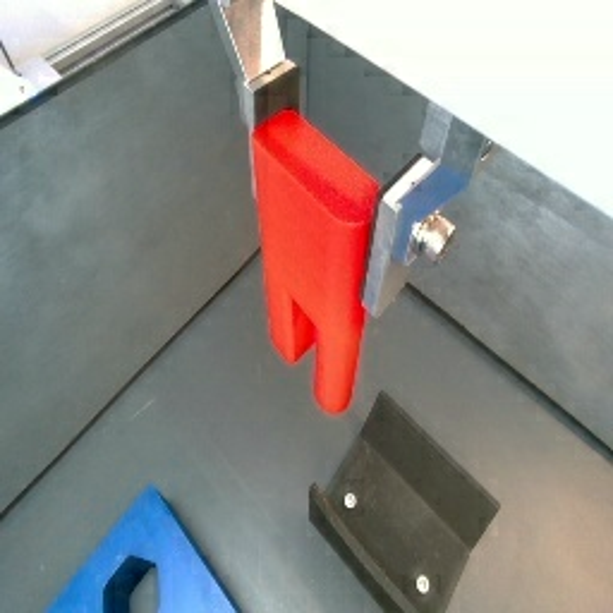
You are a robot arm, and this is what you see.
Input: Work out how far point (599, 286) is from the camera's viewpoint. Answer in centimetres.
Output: Point (599, 286) sits about 33.6 cm away.
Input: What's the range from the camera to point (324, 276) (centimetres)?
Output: It's roughly 13.9 cm from the lens.
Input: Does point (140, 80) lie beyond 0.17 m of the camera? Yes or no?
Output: Yes.
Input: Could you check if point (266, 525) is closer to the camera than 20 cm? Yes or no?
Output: No.
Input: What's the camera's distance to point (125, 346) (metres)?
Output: Depth: 0.391 m.
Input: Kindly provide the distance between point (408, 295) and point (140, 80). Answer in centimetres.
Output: About 34.3 cm apart.
